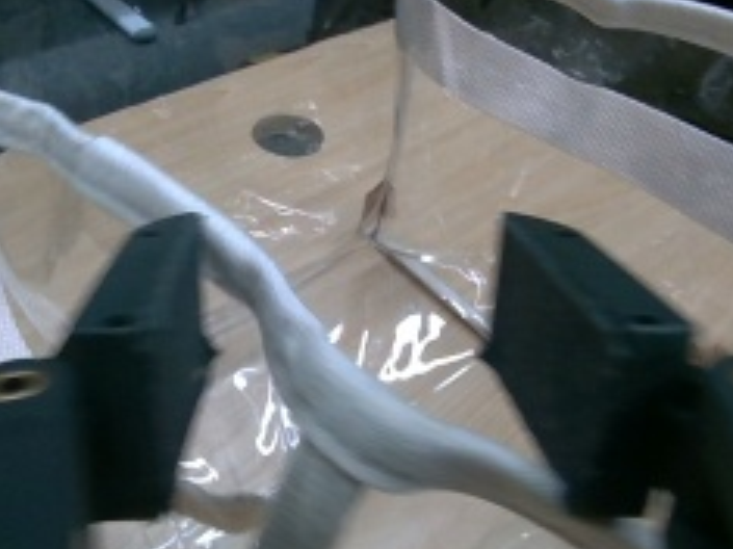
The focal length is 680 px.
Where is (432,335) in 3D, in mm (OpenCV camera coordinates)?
(34, 32, 361)

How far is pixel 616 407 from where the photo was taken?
0.08 metres

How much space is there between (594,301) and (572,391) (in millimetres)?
12

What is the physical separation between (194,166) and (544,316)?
1.179 ft

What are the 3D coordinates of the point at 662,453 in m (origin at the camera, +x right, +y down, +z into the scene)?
(0.036, 0.022, 0.085)

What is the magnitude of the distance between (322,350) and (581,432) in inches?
1.44

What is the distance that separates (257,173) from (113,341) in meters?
0.36

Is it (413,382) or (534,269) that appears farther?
(413,382)

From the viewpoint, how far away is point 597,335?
84 millimetres

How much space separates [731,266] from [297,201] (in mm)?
274

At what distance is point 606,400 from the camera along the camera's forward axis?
3.25 inches

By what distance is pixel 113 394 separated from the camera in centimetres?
7.6

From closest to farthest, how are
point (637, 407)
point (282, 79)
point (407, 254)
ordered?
point (637, 407) < point (407, 254) < point (282, 79)

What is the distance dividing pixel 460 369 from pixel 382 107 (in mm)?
234

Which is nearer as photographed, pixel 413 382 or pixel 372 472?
pixel 372 472

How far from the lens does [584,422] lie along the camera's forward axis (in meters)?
0.09

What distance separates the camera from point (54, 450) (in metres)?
0.06

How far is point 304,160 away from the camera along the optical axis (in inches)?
17.55

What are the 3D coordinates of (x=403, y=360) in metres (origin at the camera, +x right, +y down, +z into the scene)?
(0.018, 0.044, 0.346)

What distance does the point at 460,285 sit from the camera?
389 mm

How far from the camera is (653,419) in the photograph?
0.08 m

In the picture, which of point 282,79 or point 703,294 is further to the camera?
point 282,79

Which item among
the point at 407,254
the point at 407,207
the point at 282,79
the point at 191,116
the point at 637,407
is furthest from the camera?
the point at 282,79
